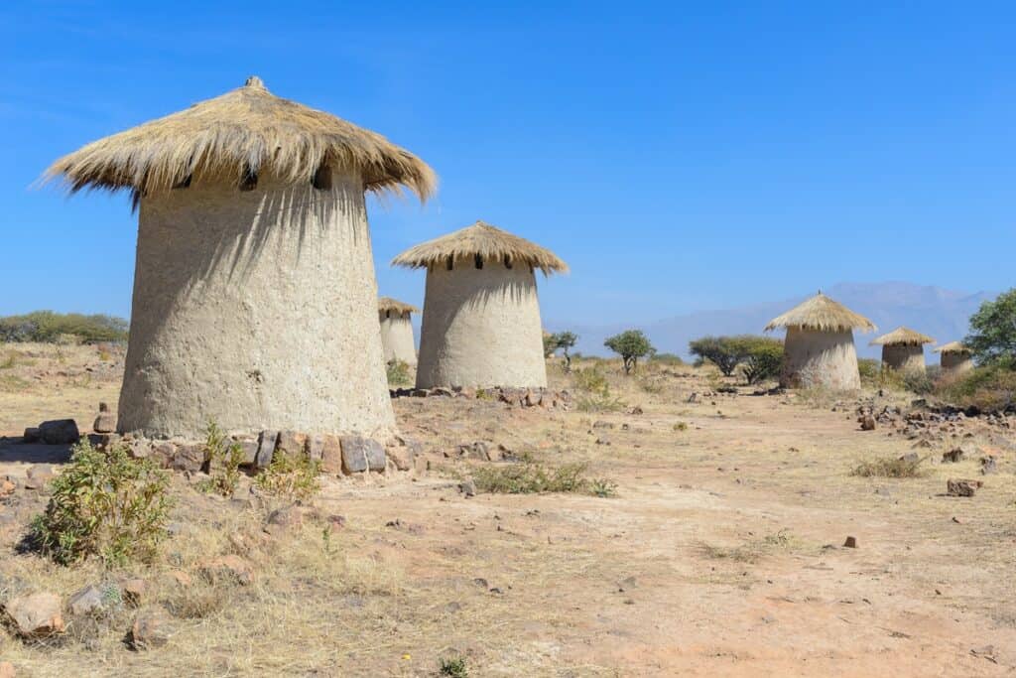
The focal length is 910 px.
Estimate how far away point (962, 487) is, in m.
7.66
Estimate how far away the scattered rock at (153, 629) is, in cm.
368.0
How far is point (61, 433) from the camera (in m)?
8.49
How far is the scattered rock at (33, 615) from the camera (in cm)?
364.5
